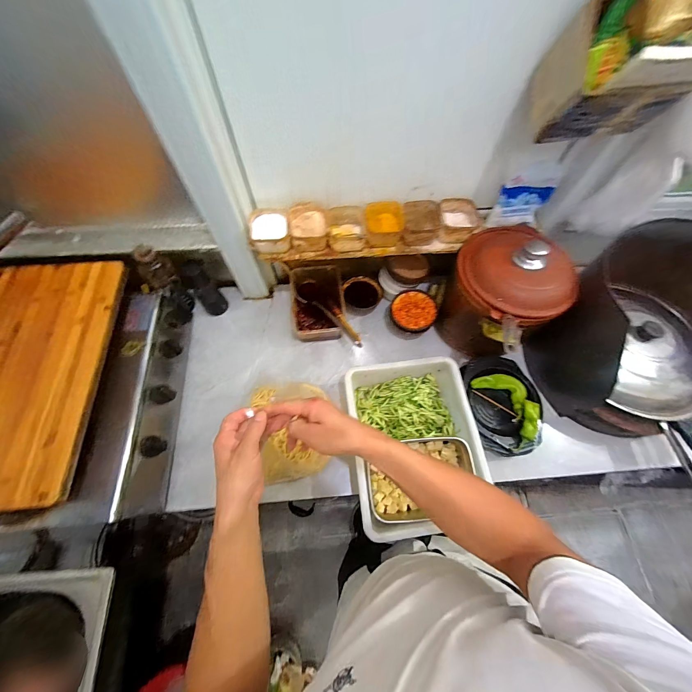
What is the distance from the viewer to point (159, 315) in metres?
0.677

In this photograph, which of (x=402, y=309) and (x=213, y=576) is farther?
(x=402, y=309)

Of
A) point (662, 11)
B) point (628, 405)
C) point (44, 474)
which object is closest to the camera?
point (662, 11)

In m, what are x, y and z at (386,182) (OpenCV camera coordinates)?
(0.090, -0.360, 0.642)

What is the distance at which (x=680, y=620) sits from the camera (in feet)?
3.685

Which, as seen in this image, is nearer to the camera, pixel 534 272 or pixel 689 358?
pixel 534 272

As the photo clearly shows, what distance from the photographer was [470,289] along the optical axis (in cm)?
59.3

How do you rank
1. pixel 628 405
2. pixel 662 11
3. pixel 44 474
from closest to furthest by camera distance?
1. pixel 662 11
2. pixel 44 474
3. pixel 628 405

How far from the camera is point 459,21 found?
0.485 meters

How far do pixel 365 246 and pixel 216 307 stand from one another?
44.0 cm

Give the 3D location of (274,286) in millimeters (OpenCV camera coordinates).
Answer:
(-208, -174, 851)

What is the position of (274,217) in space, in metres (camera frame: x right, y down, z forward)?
(-0.153, -0.277, 0.628)

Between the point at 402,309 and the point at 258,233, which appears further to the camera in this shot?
the point at 402,309

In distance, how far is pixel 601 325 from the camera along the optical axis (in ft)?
1.761

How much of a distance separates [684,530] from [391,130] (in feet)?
6.355

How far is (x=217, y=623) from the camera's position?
0.321m

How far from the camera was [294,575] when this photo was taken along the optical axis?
1.254 meters

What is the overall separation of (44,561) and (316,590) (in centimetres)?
96.4

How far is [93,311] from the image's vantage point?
587 millimetres

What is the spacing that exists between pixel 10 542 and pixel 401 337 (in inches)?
49.50

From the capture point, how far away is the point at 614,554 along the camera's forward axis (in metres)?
1.264

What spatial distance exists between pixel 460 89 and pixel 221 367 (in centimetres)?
77.3

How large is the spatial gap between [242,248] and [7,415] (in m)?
0.511
